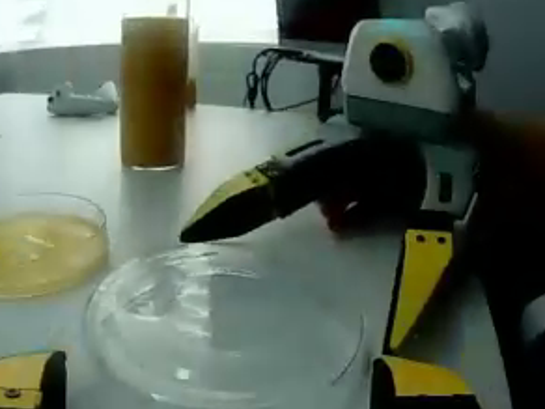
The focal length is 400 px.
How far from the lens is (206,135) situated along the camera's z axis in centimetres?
53.8

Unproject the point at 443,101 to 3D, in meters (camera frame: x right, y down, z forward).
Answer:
(0.091, -0.052, 0.189)

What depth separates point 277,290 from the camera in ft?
0.63

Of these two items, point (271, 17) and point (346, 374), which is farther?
point (271, 17)

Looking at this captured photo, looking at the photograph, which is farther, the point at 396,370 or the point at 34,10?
the point at 34,10

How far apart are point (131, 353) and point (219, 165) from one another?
11.06 inches

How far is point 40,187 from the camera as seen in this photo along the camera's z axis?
297mm

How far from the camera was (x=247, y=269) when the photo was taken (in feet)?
0.67

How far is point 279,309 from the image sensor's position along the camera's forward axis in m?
0.18

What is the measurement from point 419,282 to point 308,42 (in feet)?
2.78

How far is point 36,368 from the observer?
0.278 ft

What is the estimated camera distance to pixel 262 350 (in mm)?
150

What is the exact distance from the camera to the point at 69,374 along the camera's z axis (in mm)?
124

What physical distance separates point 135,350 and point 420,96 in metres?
0.18

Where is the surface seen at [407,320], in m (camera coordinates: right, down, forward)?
(0.053, 0.043, 0.140)

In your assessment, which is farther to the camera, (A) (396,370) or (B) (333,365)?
(B) (333,365)

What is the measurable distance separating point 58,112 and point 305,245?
23.46 inches
